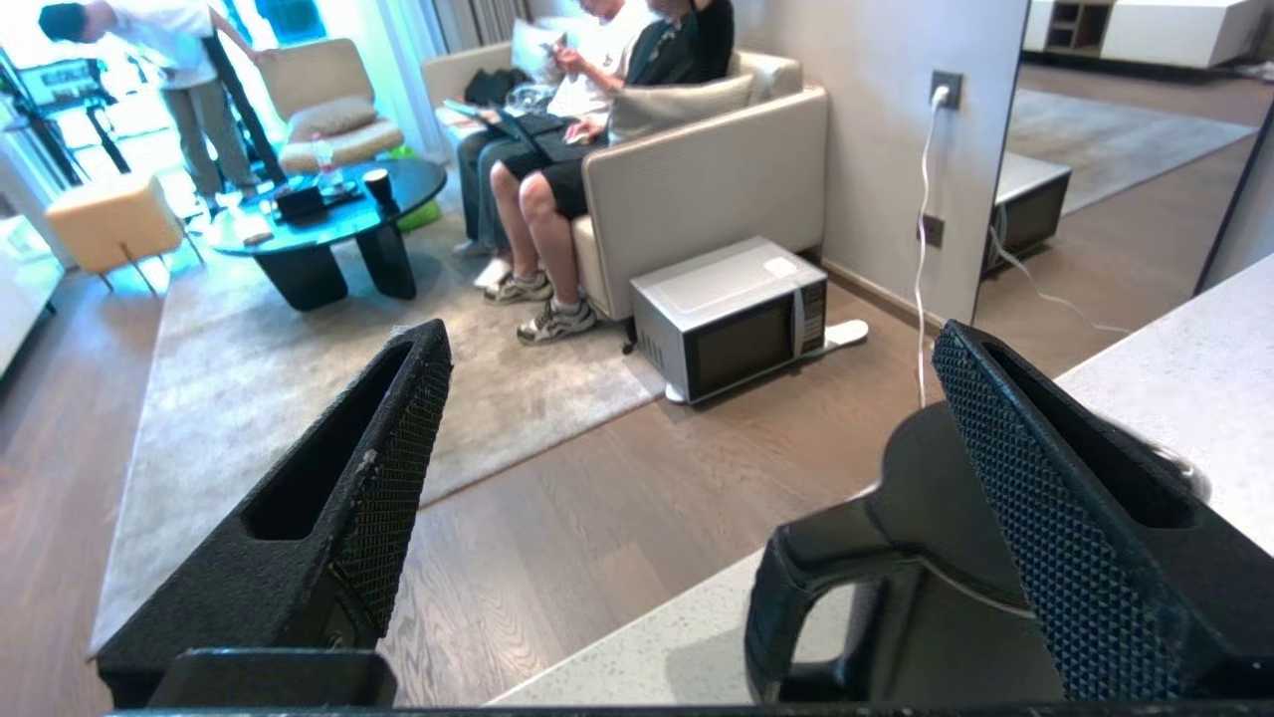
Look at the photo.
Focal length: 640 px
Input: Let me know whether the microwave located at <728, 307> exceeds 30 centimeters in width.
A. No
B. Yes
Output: B
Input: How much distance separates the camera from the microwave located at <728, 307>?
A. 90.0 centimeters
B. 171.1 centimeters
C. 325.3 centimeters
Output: B
